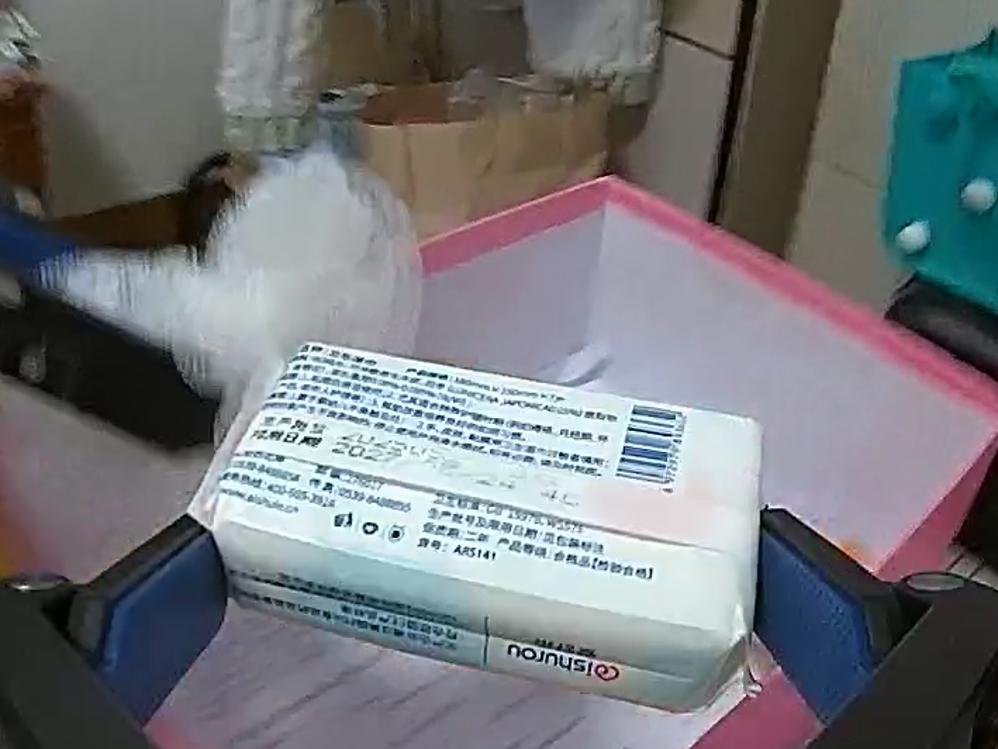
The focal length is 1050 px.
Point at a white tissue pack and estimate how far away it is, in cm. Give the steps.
Location: (501, 524)
Opposite edges: (211, 471), (755, 573)
Size in pixels = sqrt((755 - 211)**2 + (573 - 471)**2) = 553 px
Actual size ~ 7.3 cm
Depth = focal length * actual size / size in pixels = 1050 * 7.3 / 553 = 13.9 cm
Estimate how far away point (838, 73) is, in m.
1.101
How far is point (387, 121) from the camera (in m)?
1.382
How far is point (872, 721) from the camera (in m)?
0.071
